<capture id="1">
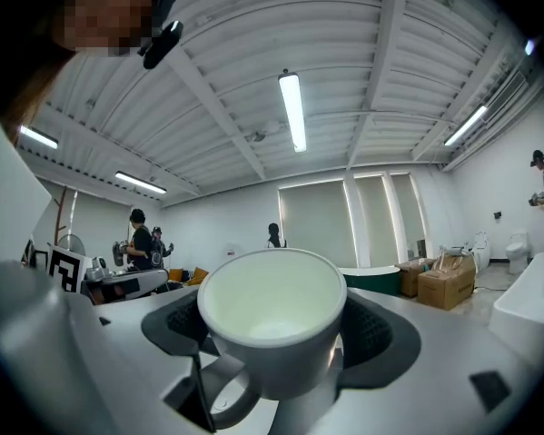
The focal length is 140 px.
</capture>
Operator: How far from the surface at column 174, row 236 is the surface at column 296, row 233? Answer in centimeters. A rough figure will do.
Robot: ~400 cm
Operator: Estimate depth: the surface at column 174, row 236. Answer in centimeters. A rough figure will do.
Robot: ~408 cm
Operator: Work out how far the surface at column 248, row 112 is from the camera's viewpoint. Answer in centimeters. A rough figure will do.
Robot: ~176 cm
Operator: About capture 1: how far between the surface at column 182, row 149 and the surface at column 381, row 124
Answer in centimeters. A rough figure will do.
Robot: ~381 cm
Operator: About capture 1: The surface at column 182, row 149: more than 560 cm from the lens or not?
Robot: no
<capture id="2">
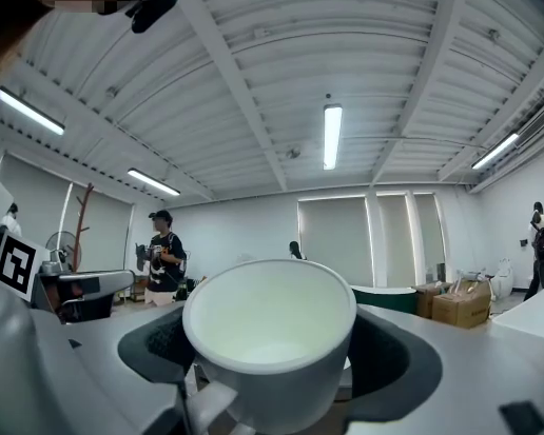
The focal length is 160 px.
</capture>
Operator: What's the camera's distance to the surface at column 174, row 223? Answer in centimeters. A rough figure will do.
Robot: ~476 cm
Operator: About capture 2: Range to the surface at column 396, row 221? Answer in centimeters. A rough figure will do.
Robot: ~334 cm
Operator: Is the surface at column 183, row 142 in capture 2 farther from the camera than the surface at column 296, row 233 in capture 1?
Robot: no
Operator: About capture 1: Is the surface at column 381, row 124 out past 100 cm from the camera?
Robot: yes
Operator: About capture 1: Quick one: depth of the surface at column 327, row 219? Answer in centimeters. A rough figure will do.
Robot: ~321 cm
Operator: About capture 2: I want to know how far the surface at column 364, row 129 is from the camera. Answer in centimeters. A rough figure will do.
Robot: ~215 cm
